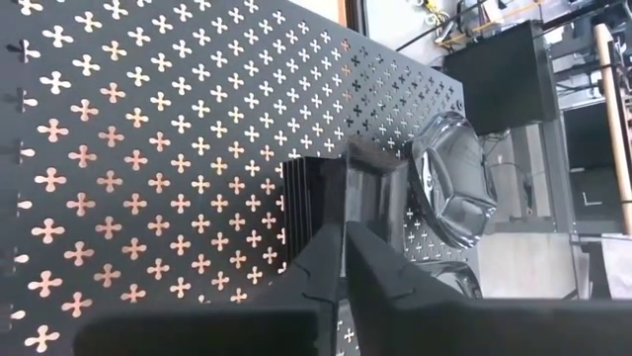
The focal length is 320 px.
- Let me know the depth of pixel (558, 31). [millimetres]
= 2316
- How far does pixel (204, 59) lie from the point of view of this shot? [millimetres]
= 135
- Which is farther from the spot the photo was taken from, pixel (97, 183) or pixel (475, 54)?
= pixel (475, 54)
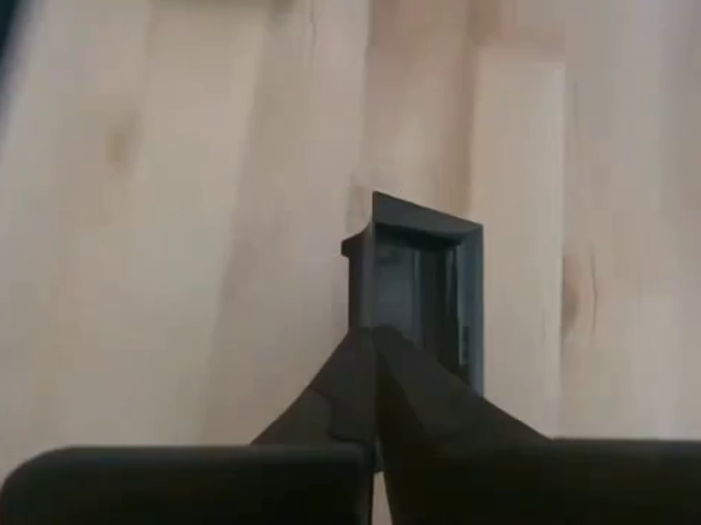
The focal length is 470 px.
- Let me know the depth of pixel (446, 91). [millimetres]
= 213
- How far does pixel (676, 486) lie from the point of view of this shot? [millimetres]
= 36
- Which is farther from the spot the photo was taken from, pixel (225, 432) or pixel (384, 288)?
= pixel (225, 432)
